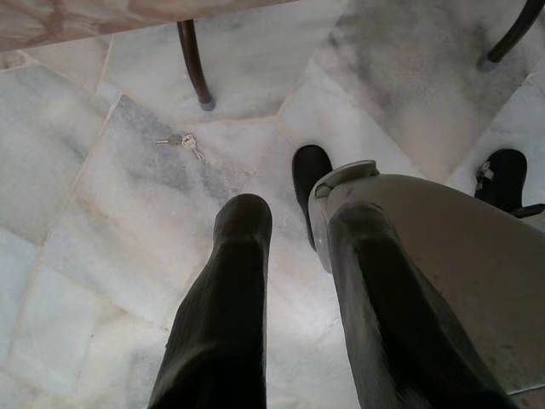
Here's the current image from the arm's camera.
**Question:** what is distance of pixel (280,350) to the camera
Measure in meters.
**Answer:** around 0.674 meters

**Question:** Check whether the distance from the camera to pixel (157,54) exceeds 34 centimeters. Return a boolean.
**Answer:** true

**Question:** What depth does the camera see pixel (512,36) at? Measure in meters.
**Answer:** around 0.496 meters

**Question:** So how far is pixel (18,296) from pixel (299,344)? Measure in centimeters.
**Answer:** around 55.5 centimeters

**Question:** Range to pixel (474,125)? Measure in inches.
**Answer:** around 23.3 inches

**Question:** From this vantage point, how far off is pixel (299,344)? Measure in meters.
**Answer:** around 0.671 meters

